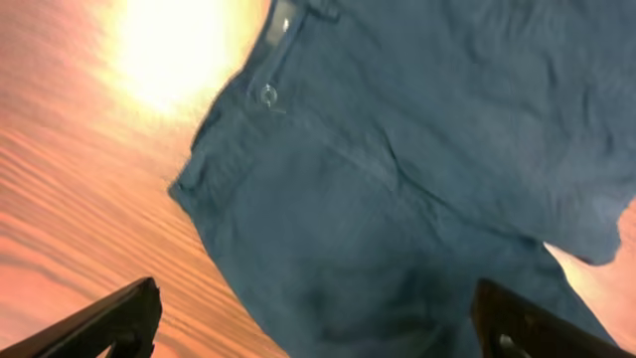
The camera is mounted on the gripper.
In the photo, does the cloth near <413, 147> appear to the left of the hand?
No
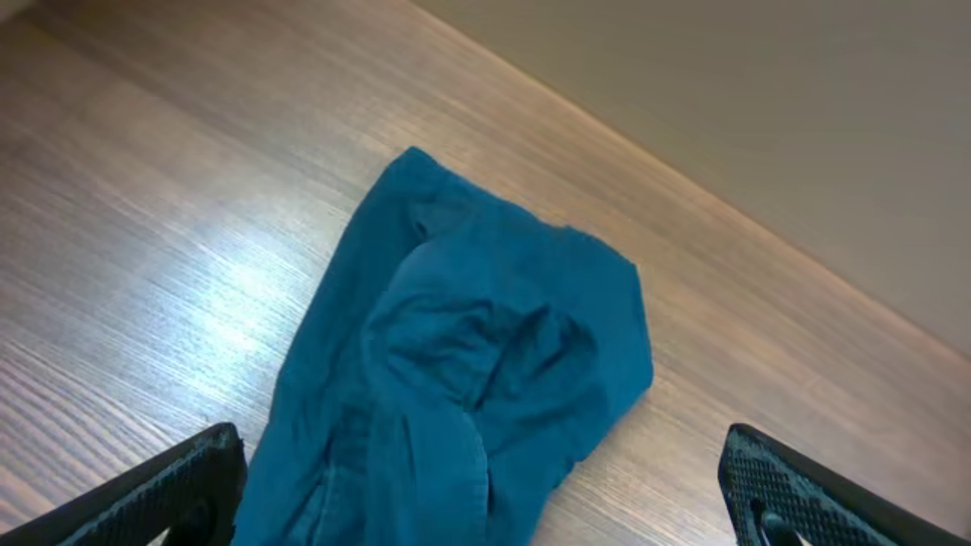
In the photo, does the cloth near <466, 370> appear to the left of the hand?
Yes
